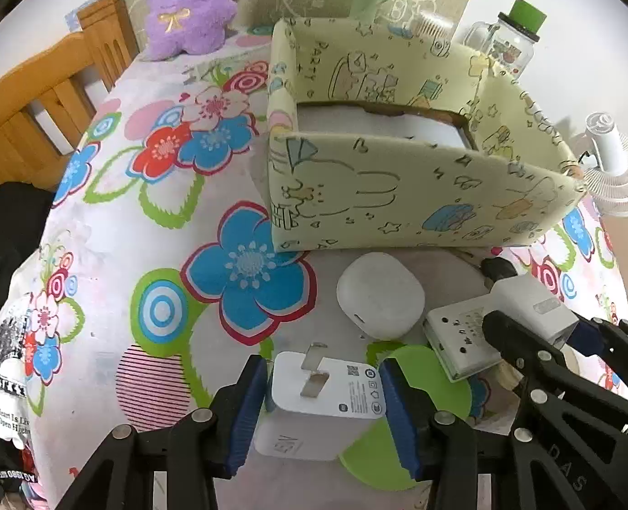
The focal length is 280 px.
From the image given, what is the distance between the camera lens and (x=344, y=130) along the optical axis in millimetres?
221

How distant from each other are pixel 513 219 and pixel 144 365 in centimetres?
25.1

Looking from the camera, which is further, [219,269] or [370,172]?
[219,269]

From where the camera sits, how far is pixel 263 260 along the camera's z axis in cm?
17.6

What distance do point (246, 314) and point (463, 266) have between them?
0.157 m

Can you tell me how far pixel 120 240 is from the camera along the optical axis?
175mm

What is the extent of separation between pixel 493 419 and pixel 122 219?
0.317 metres

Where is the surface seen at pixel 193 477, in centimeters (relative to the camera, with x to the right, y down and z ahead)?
(-2.9, 5.0, 4.5)

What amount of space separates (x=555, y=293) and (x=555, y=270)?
2.5 centimetres

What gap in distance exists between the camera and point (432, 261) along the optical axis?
0.611ft

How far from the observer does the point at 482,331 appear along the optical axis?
0.142 metres

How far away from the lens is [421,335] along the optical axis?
0.541ft

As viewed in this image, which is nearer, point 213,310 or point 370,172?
point 370,172

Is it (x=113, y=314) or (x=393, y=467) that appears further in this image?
(x=113, y=314)

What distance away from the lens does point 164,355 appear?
147 mm

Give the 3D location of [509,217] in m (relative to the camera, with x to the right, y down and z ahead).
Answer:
(0.120, -0.027, 0.142)

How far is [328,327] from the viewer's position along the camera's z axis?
0.162 m

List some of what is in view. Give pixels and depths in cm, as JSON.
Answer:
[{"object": "white square two-pin charger plug", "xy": [327, 393], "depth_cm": 9.5}, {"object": "flat green disc", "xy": [390, 455], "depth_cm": 12.7}]
